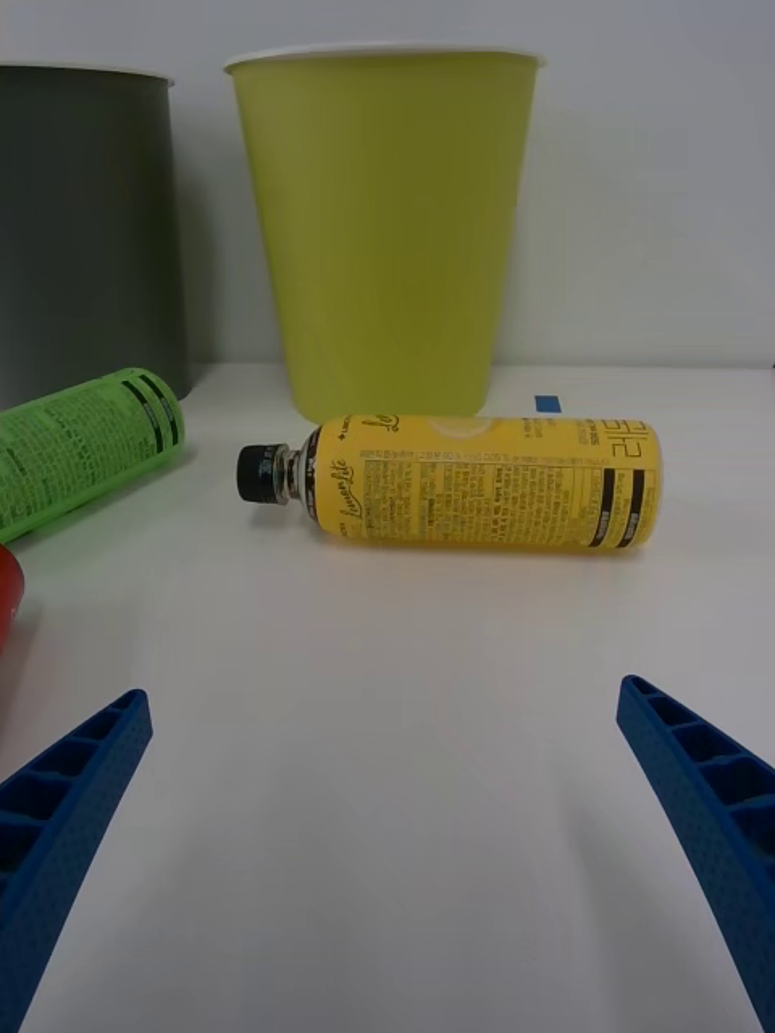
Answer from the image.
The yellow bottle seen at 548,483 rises 0.065 m from the table.
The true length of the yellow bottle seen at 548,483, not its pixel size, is 0.204 m.
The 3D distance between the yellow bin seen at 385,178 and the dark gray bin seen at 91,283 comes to 0.221 m.
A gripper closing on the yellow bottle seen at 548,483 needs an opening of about 0.061 m.
